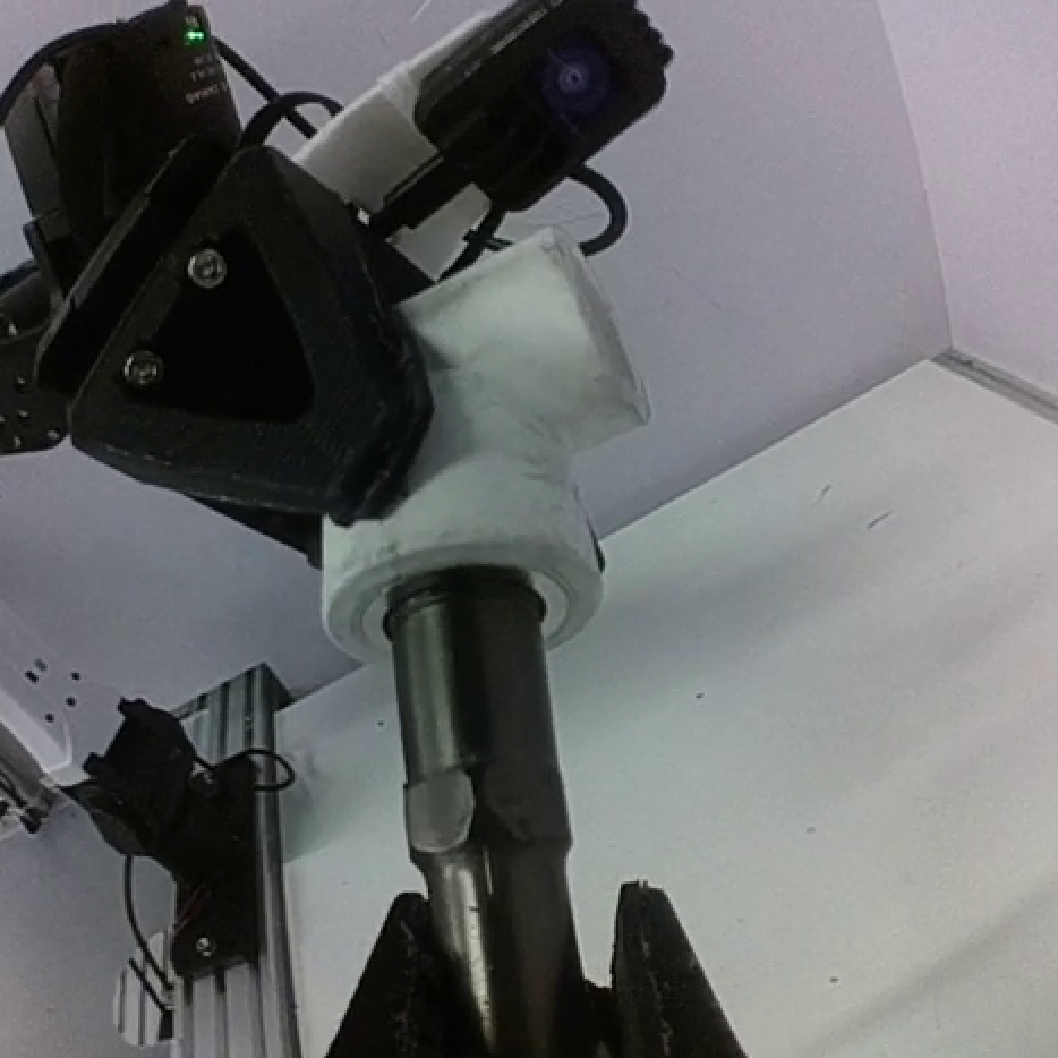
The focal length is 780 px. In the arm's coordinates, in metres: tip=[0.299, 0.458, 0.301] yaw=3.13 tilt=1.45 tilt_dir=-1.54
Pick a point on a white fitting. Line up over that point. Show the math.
White fitting: at (499, 445)
Going straight down, the gripper lands at: (544, 925)
Offset right in the image: about 0.014 m, after correcting for the viewing angle (in raw pixels, the point is left of the landing spot)
Offset up in the image: about 0.036 m
Image right, in the arm's axes = (cos(yaw), sin(yaw)) = (cos(3.13), sin(3.13)) = (-1.000, 0.012)
Image up, in the arm's axes = (-sin(yaw), cos(yaw)) = (-0.012, -1.000)
Move = offset right * image right + offset up * image up = 0.014 * (-1.000, 0.012) + 0.036 * (-0.012, -1.000) = (-0.014, -0.036) m
Goal = tip + move = (0.299, 0.458) + (-0.014, -0.036) = (0.285, 0.422) m
Length of the move = sqrt((-0.014)^2 + (-0.036)^2) = 0.039 m
Lined up before moving (within 0.02 m)? 0.039 >= 0.02, so no
